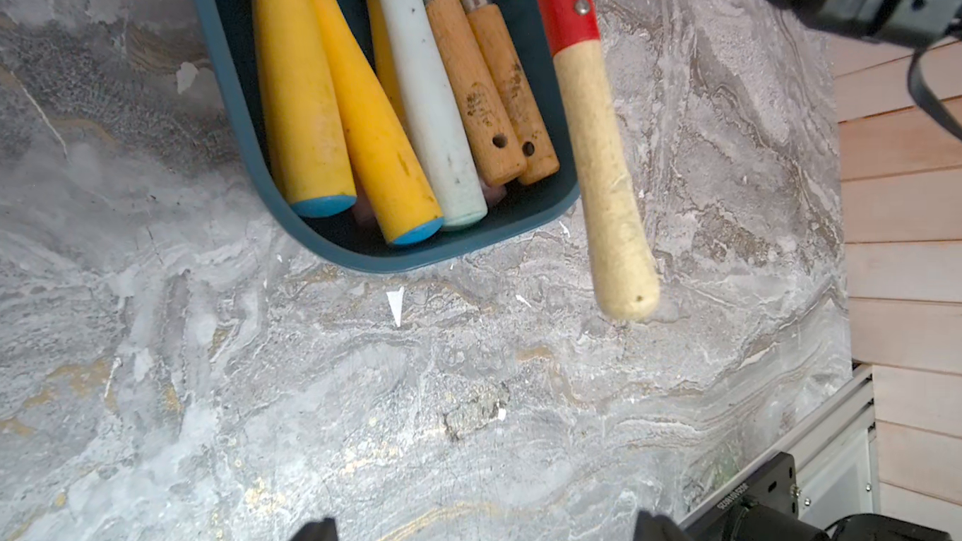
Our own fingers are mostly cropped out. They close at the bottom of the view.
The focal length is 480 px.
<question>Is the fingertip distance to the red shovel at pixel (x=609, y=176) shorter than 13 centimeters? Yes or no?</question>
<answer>yes</answer>
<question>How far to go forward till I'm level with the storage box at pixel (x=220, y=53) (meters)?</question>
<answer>Approximately 0.094 meters.</answer>
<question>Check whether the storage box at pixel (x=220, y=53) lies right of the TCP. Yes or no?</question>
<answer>no</answer>
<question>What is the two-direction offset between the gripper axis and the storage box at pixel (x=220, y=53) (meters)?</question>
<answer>Left by 0.080 meters and up by 0.077 meters.</answer>
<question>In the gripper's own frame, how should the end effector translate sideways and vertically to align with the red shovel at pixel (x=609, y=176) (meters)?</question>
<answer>Right by 0.036 meters and up by 0.047 meters.</answer>
